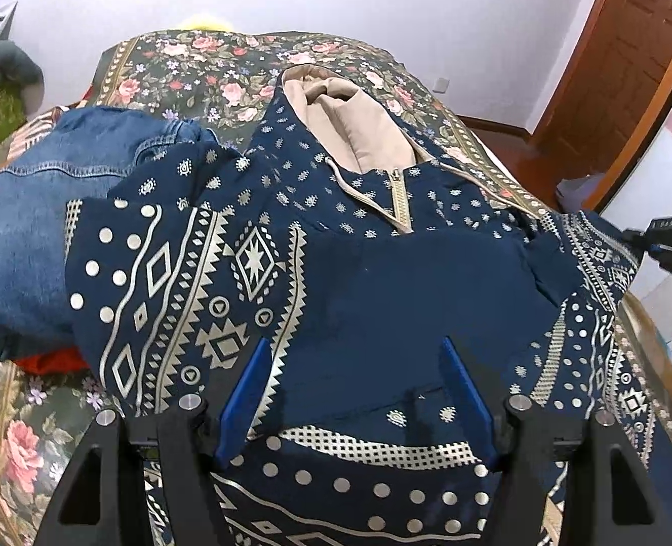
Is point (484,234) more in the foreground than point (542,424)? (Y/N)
N

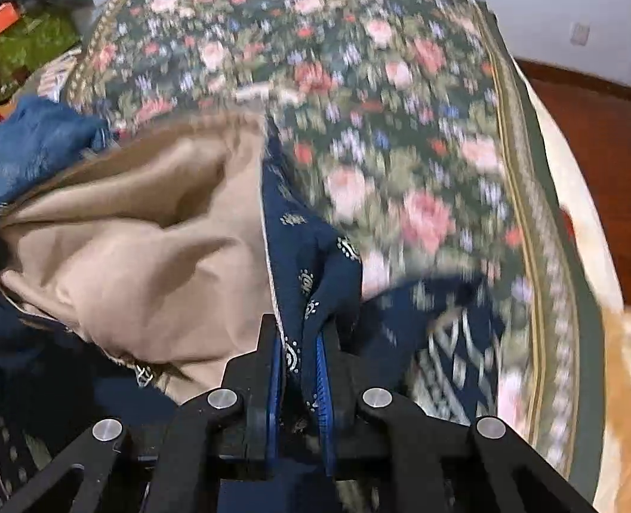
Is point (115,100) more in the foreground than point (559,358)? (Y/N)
N

